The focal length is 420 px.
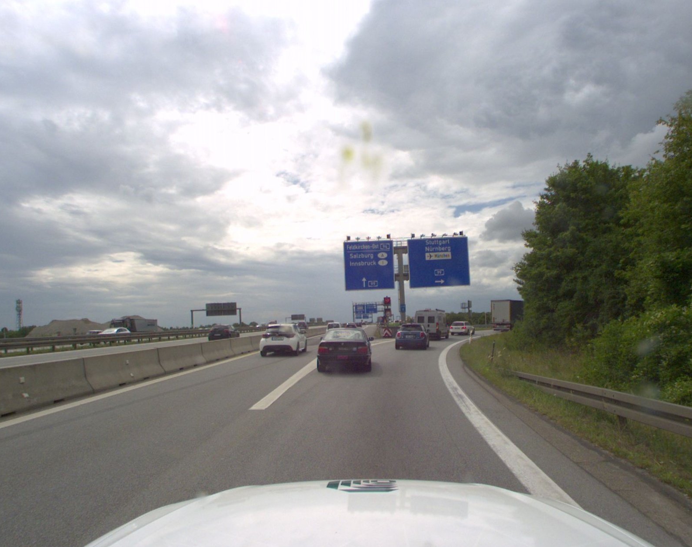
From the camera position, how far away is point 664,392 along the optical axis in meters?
7.25

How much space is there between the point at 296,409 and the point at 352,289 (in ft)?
136

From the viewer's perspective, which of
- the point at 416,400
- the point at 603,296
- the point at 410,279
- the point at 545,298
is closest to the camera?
the point at 416,400

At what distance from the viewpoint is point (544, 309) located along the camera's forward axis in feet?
68.4

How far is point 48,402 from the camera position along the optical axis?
321 inches

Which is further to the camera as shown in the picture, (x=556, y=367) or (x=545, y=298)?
(x=545, y=298)

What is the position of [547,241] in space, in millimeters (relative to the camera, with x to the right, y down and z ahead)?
(9361, -1412, 19694)

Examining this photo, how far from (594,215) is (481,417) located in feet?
52.2

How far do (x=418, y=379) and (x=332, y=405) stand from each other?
397cm

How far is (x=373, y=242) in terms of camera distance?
162ft

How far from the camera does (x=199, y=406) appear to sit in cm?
788

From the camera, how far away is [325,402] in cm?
786

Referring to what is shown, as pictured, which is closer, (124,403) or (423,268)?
(124,403)

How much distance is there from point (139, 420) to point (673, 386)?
9.52 meters

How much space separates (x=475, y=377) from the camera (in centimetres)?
1098

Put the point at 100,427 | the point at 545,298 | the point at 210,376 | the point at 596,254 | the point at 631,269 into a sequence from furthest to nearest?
the point at 545,298 → the point at 596,254 → the point at 631,269 → the point at 210,376 → the point at 100,427

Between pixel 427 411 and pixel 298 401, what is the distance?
8.35ft

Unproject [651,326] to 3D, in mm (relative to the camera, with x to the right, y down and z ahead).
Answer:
(6909, 1196, 9343)

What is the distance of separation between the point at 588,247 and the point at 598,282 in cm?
214

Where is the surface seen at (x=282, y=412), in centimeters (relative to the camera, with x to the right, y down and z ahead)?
(-108, 235, 705)

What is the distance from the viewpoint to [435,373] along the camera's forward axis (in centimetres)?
1198

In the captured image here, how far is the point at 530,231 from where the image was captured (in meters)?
21.3

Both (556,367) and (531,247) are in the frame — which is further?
(531,247)
